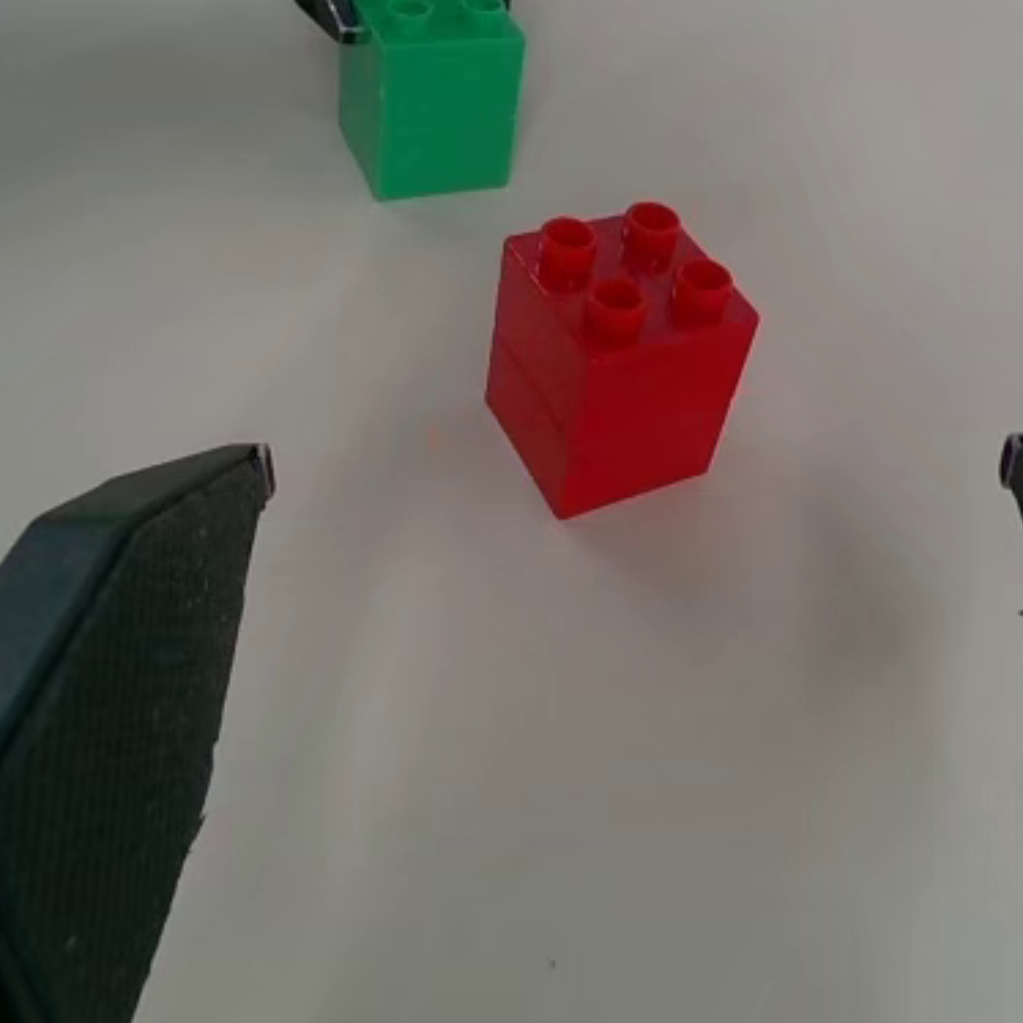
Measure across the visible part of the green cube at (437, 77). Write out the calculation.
True size ~ 4.0 cm
Opposite edges: (340, 77), (521, 77)
Size in the image = 521 - 340 = 181 px
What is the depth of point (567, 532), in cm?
17.7
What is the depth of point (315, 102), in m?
0.256
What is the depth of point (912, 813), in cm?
14.7
